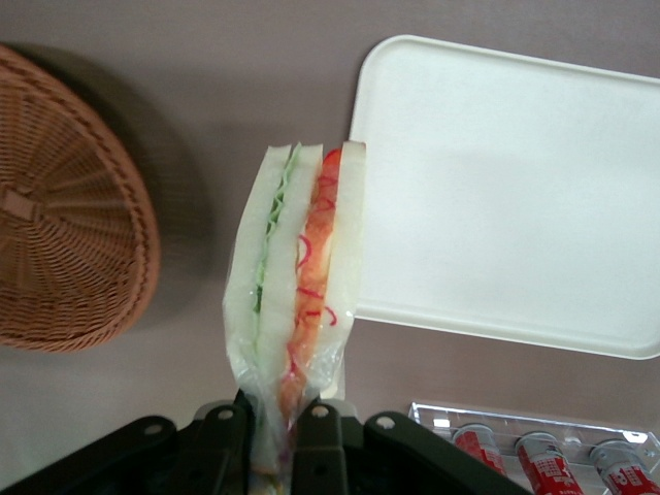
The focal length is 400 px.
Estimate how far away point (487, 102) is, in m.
0.329
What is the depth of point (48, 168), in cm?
36.0
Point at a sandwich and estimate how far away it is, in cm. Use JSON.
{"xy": [297, 299], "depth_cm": 13.8}
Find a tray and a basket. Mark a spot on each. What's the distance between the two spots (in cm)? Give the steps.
Tray: at (516, 197), depth ≈ 36.4 cm
Basket: at (62, 206), depth ≈ 37.7 cm
Offset in the image plane ≈ 42.4 cm
Depth offset = 37.7 - 36.4 = 1.3 cm
Total distance = √(offset in the image plane² + depth offset²) = √(42.4² + 1.3²) = 42.4 cm
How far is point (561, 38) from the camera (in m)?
0.307
